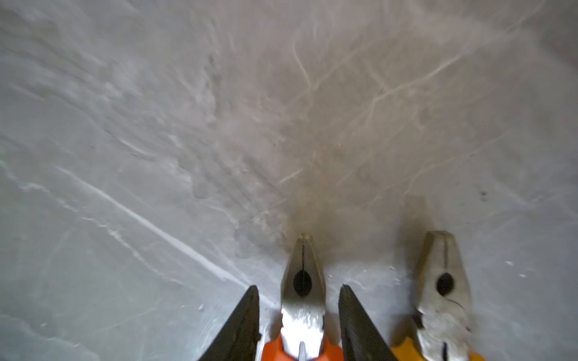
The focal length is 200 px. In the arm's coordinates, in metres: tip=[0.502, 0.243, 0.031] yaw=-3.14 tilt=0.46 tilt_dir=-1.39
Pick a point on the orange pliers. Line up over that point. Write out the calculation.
Orange pliers: at (302, 312)
Spot straight below the gripper: (296, 292)
Offset right in the picture ≈ 0.003 m
Offset up in the picture ≈ -0.009 m
Picture right, in the arm's axes = (cos(yaw), sin(yaw)) = (cos(-3.14), sin(-3.14)) = (-1.000, -0.002)
Picture up, in the arm's axes = (-sin(yaw), cos(yaw)) = (0.002, -1.000)
Move = offset right × picture right + offset up × picture up = 0.003 × (-1.000, -0.002) + (-0.009) × (0.002, -1.000) = (-0.003, 0.009) m
Goal = tip + move = (0.502, 0.243) + (-0.003, 0.009) = (0.499, 0.252) m
Distance to move = √((-0.003)² + 0.009²) = 0.009 m
Lined up to begin with (within 0.02 m)? 0.009 < 0.02, so yes
